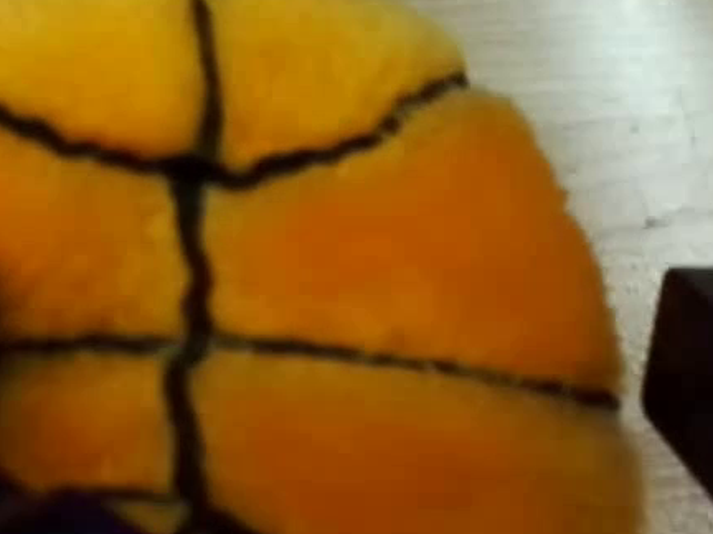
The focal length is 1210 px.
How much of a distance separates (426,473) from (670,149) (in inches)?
5.75

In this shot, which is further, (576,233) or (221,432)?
(576,233)

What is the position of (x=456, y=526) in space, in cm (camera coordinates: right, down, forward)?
(1.0, 2.9, 14.3)

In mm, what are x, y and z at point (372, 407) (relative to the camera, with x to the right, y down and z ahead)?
(1, 16, 143)

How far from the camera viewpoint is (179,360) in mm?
141

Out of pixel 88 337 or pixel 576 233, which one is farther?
pixel 576 233

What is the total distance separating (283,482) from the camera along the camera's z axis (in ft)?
0.456

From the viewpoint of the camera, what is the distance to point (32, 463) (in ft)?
0.446

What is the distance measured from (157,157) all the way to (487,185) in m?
0.041

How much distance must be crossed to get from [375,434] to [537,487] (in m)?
0.020

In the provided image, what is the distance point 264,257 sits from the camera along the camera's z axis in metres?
0.146

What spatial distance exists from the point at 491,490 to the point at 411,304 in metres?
0.023

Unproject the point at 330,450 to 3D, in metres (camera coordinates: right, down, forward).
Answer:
(-0.003, 0.021, 0.140)

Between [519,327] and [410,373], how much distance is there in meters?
0.015

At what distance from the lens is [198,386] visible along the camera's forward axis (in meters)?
0.140

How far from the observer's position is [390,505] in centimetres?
14.1

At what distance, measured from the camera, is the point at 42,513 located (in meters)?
0.093

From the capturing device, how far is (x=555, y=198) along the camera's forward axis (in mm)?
164

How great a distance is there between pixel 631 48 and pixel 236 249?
14.7 cm

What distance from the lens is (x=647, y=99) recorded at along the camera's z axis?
0.267 meters
